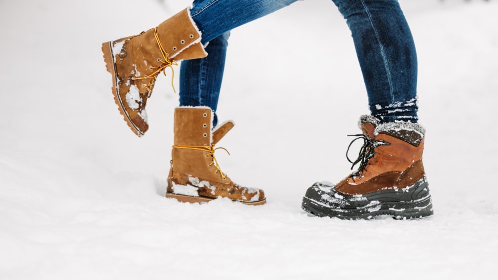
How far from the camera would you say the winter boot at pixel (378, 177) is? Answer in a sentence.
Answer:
By my estimate, the winter boot at pixel (378, 177) is 1.32 m from the camera.
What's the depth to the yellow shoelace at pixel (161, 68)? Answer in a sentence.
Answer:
The yellow shoelace at pixel (161, 68) lies at roughly 1.41 m from the camera.
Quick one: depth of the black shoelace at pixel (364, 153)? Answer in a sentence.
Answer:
The distance from the camera to the black shoelace at pixel (364, 153) is 1.36 m.
